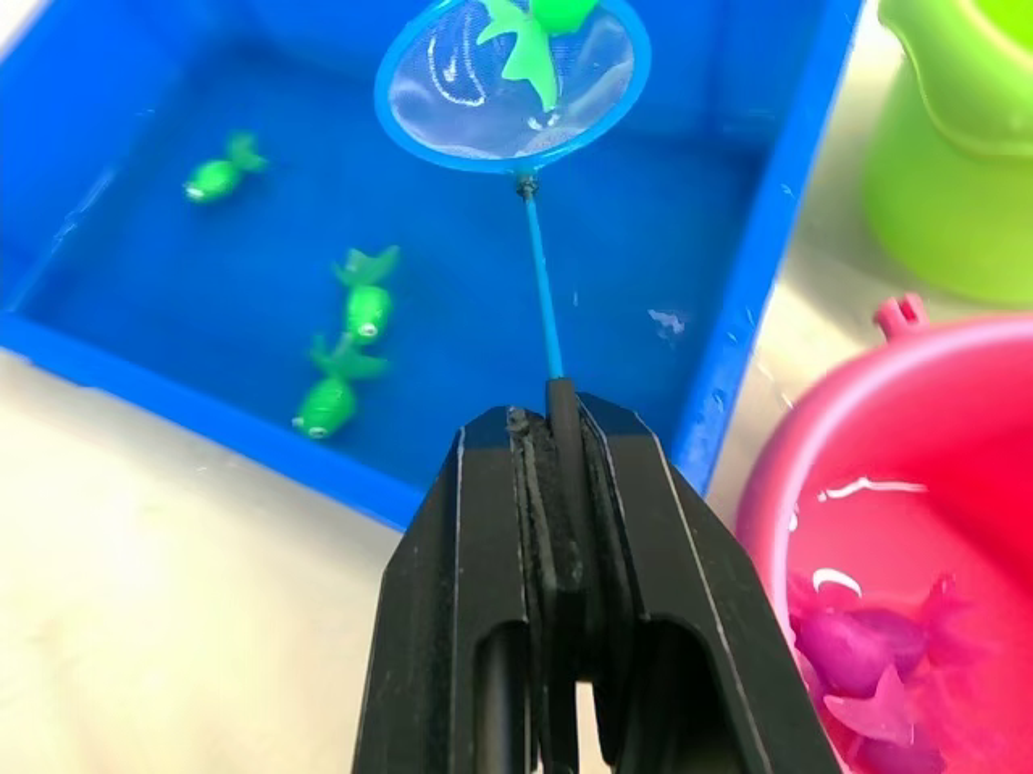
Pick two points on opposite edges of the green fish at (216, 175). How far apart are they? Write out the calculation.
Real size ≈ 3.4 cm
Opposite edges: (187, 197), (252, 149)
Size in the image = sqrt((252 - 187)^2 + (197 - 149)^2) = 81 px
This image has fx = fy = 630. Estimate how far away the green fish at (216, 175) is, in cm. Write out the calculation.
Distance = focal length * real size / size in the image = 630 * 3.4 / 81 = 26.4 cm
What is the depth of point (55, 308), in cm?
25.3
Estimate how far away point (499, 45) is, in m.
0.17
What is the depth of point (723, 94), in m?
0.21
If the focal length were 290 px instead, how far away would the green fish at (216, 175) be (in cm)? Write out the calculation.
Distance = focal length * real size / size in the image = 290 * 3.4 / 81 = 12.2 cm
